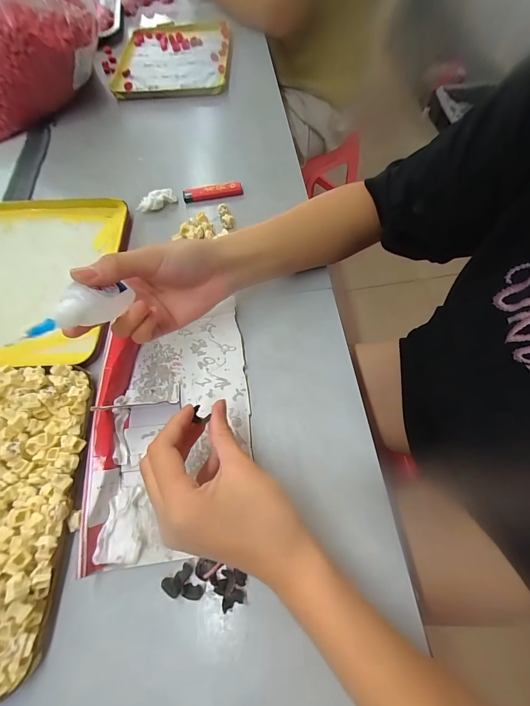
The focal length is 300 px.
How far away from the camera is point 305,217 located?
0.310 m

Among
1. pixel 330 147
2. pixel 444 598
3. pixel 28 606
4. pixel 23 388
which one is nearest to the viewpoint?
pixel 28 606

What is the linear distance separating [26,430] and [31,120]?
511 mm

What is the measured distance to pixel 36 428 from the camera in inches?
10.72

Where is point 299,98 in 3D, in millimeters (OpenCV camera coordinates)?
(90, -655, 776)

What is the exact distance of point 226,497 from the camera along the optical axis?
0.585 feet

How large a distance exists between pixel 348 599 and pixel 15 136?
2.346 ft

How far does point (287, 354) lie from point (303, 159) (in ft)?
2.541

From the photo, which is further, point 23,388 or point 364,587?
point 23,388

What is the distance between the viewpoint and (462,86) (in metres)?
1.557

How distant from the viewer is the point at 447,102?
4.900ft

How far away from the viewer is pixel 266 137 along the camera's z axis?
642 mm

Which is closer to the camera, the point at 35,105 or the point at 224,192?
the point at 224,192

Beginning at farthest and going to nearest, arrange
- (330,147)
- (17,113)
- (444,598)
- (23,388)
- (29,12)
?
(330,147)
(17,113)
(29,12)
(444,598)
(23,388)

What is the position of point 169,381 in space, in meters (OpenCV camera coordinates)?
(-0.094, 0.028, 0.300)

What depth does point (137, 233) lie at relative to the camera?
41.2cm

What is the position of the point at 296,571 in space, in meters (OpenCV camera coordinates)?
(0.018, 0.128, 0.177)

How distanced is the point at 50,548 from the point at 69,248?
1.051 ft

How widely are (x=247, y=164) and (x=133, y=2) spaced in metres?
0.461

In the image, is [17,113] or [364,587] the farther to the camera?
[17,113]

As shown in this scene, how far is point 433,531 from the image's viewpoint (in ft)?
1.251

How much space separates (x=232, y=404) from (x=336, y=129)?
3.045 feet

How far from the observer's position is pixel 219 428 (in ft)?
0.728
